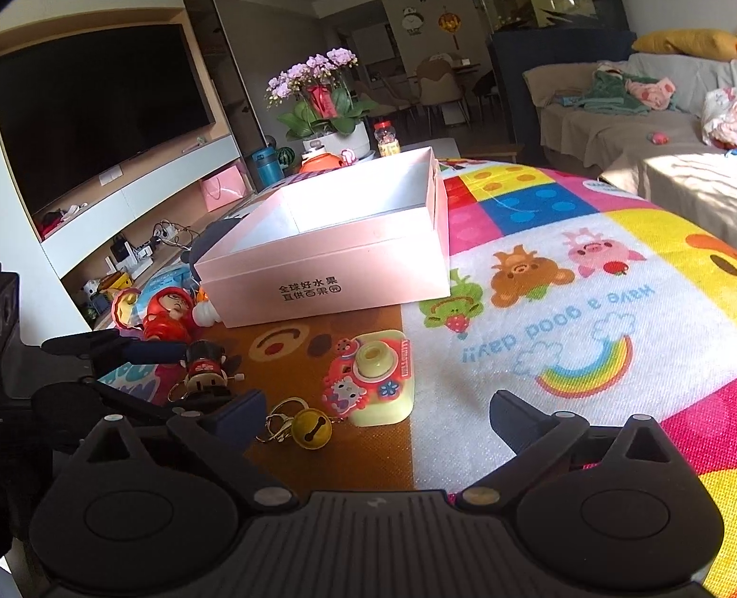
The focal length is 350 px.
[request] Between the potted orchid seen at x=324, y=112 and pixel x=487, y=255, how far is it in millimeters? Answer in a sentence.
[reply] That's roughly 1190 mm.
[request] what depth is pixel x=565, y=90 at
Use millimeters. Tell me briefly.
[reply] 1424 mm from the camera.
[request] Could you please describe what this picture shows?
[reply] A black gripper faces a table with a colourful cartoon cloth, an open pink box and small toys, in a living room with a television and a sofa.
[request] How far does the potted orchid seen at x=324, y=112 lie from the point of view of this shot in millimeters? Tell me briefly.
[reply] 1210 mm.
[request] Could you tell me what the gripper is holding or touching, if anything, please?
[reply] The gripper does not appear to be holding anything.
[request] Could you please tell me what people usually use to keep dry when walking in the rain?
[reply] An umbrella or a raincoat
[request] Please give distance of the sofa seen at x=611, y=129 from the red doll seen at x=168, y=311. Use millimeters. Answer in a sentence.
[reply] The distance is about 1246 mm.
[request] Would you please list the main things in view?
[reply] Pink box, colourful cloth, small toys, bell keyring, orchid, television, sofa
